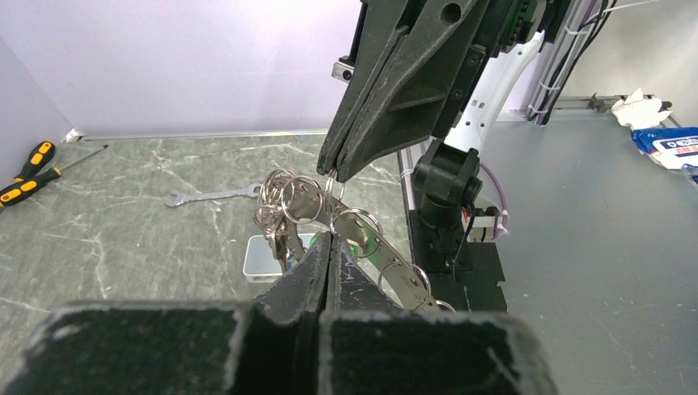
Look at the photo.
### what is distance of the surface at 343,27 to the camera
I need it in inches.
24.9

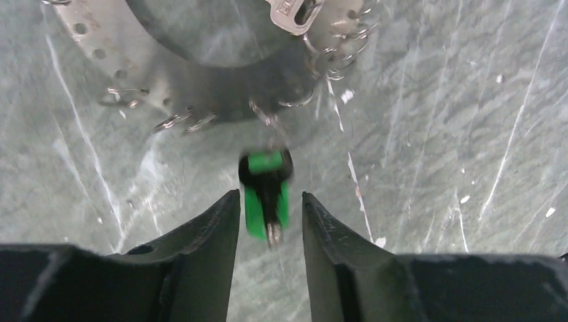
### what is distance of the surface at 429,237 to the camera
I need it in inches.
9.5

